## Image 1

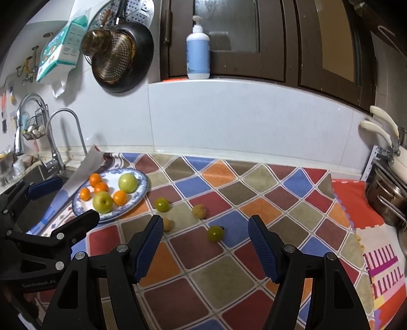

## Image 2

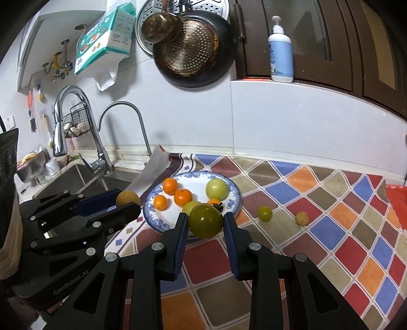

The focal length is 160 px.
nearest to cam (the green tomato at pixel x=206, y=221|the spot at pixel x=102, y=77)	The green tomato at pixel x=206, y=221.
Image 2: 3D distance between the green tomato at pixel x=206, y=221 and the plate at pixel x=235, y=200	22 centimeters.
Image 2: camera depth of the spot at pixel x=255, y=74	35 centimeters.
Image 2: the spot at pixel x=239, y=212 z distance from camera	31 centimeters.
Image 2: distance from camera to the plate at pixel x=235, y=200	32 centimeters.
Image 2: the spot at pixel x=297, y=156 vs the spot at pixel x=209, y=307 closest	The spot at pixel x=209, y=307.
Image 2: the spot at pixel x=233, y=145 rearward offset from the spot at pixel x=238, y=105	7 centimeters.
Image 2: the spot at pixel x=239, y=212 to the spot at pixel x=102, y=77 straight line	59 centimeters.
